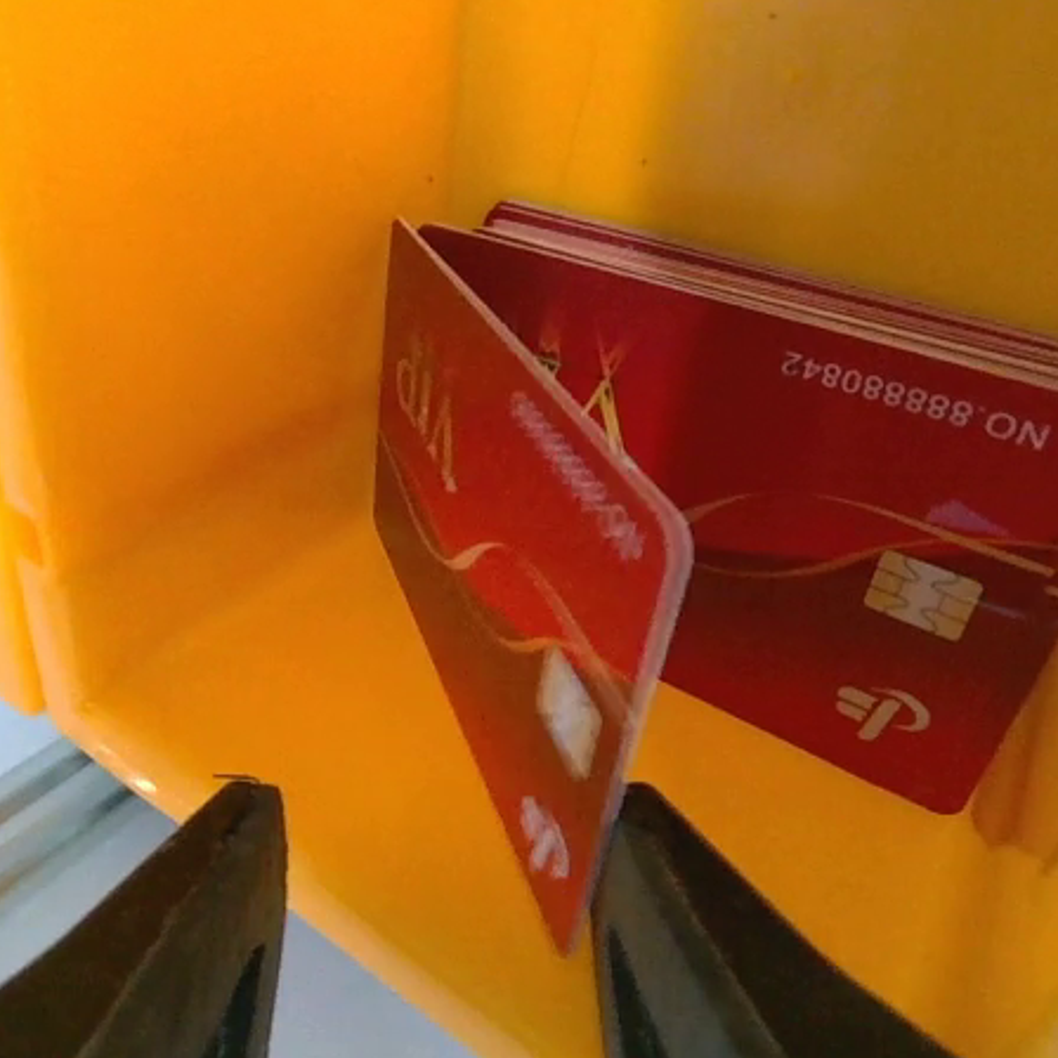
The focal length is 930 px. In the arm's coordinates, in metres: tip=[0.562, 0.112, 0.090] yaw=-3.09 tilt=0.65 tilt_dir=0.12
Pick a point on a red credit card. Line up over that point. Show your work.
Red credit card: pixel (889, 501)
Spot straight below the gripper: (510, 760)
Gap right in the picture ≈ 0.025 m
Gap up in the picture ≈ 0.026 m
Picture right, in the arm's axes = (cos(yaw), sin(yaw)) = (cos(-3.09), sin(-3.09)) = (-0.999, -0.052)
Picture up, in the arm's axes = (-sin(yaw), cos(yaw)) = (0.052, -0.999)
Move = gap right × picture right + gap up × picture up = 0.025 × (-0.999, -0.052) + 0.026 × (0.052, -0.999) = (-0.024, -0.027) m
Target = tip + move = (0.562, 0.112) + (-0.024, -0.027) = (0.538, 0.085) m
Length of the move = √((-0.024)² + (-0.027)²) = 0.036 m
Lined up before moving (within 0.02 m)? 0.036 ≥ 0.02, so no
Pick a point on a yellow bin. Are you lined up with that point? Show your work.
Yellow bin: pixel (38, 216)
Spot straight below the gripper: (510, 760)
Gap right in the picture ≈ -0.049 m
Gap up in the picture ≈ 0.056 m
Picture right, in the arm's axes = (cos(yaw), sin(yaw)) = (cos(-3.09), sin(-3.09)) = (-0.999, -0.052)
Picture up, in the arm's axes = (-sin(yaw), cos(yaw)) = (0.052, -0.999)
Move = gap right × picture right + gap up × picture up = -0.049 × (-0.999, -0.052) + 0.056 × (0.052, -0.999) = (0.052, -0.053) m
Target = tip + move = (0.562, 0.112) + (0.052, -0.053) = (0.614, 0.059) m
Length of the move = √(0.052² + (-0.053)²) = 0.074 m
Lined up (within 0.02 m)? 0.074 ≥ 0.02, so no
